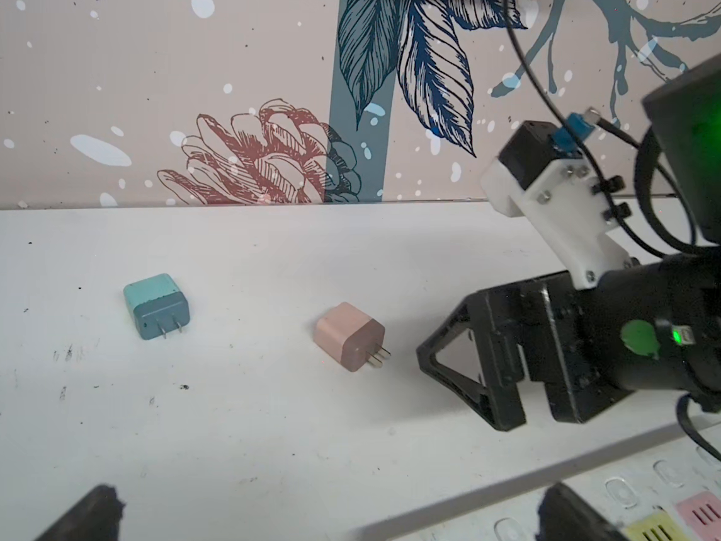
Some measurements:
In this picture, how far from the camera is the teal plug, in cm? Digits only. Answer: 34.8
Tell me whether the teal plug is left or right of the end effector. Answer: left
